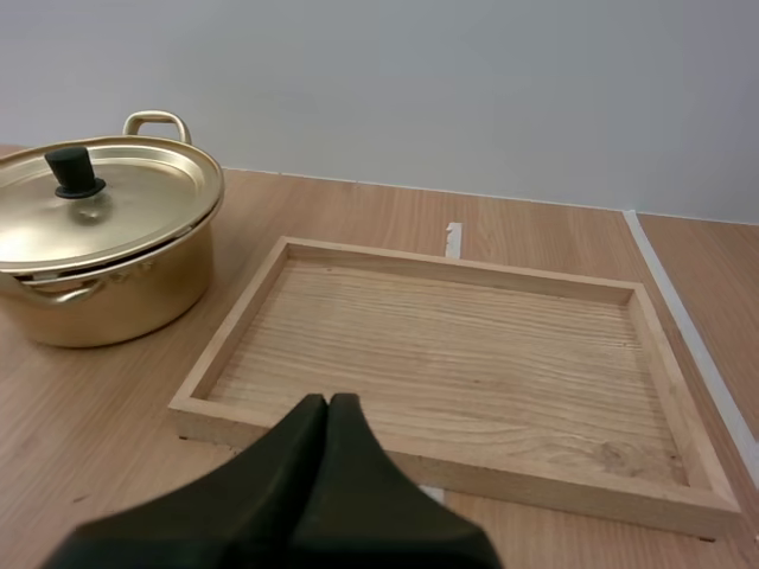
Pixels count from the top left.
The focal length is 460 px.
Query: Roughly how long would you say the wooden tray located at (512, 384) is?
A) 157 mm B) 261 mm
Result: B
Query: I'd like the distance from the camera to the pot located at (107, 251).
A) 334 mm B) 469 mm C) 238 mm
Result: C
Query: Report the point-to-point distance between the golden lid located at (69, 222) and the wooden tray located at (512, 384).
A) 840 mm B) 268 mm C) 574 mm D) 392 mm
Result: B
